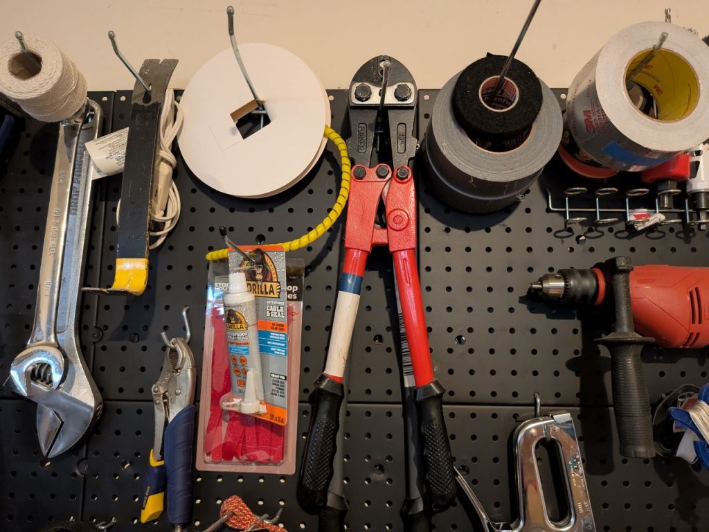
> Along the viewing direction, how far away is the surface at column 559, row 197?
56.1 centimetres
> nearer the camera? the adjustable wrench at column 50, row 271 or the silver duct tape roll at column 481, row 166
the silver duct tape roll
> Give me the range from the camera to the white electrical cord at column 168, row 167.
55.5 centimetres
